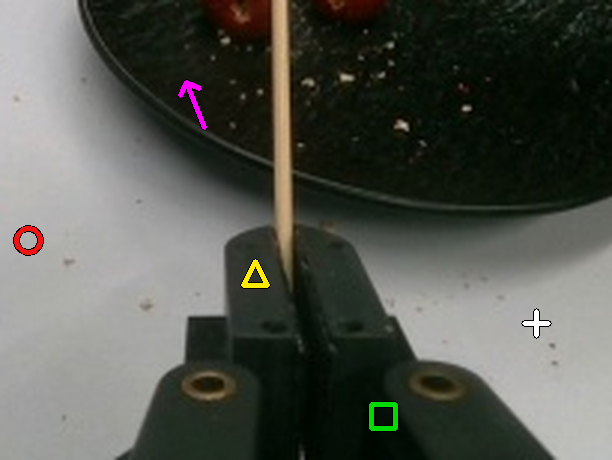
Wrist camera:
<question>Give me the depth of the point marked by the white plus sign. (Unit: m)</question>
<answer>0.179 m</answer>
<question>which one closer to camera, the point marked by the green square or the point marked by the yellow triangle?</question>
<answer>the point marked by the green square</answer>
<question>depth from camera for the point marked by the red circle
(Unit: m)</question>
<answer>0.162 m</answer>
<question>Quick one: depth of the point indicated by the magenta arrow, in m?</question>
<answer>0.192 m</answer>
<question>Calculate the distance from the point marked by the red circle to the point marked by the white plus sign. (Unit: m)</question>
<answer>0.135 m</answer>
